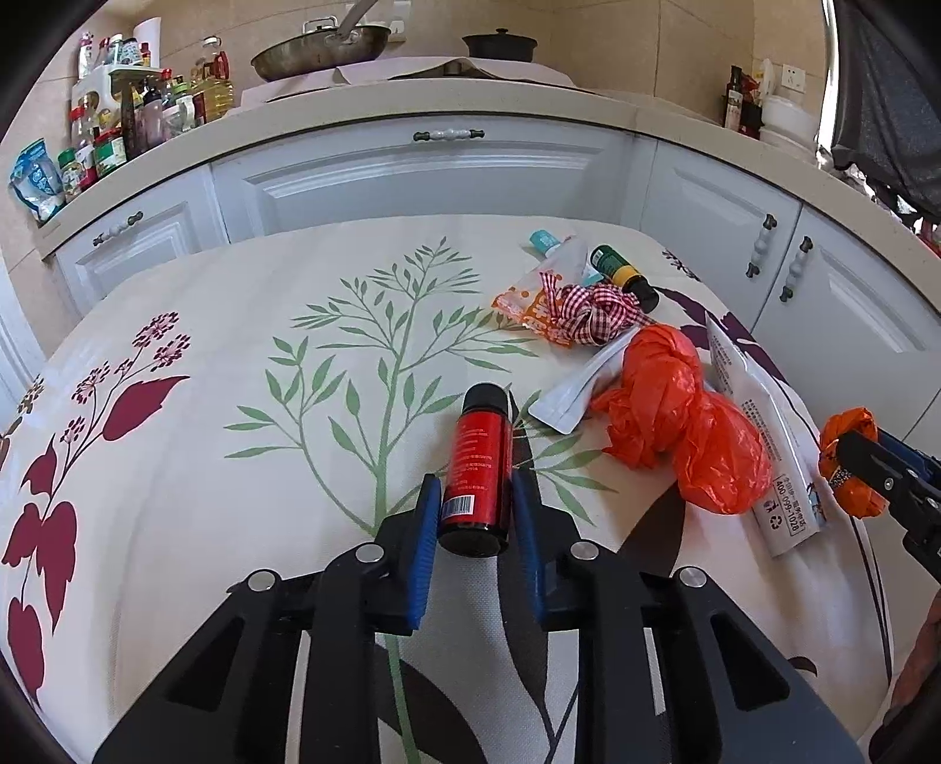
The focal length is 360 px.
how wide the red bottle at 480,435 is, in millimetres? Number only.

22

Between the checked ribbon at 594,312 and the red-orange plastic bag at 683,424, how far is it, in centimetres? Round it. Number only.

9

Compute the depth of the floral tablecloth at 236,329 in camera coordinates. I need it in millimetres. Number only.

214

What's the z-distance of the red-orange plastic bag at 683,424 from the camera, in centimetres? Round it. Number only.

12

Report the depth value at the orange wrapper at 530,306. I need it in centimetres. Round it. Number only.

21

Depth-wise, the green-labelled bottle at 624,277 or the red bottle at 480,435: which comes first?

red bottle

